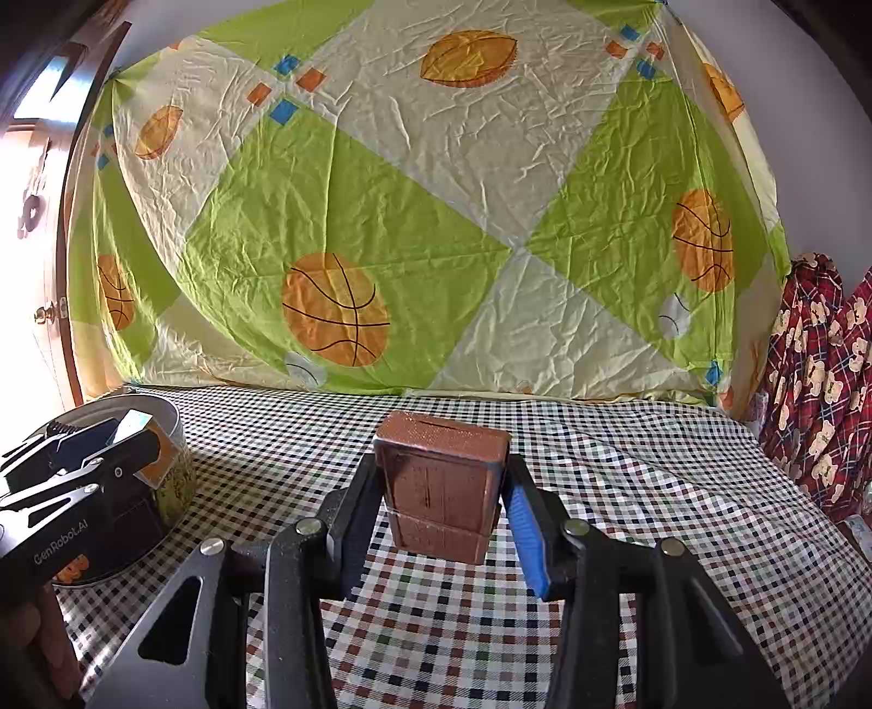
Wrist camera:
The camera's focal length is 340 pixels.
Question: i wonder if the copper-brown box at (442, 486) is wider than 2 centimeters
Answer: Yes.

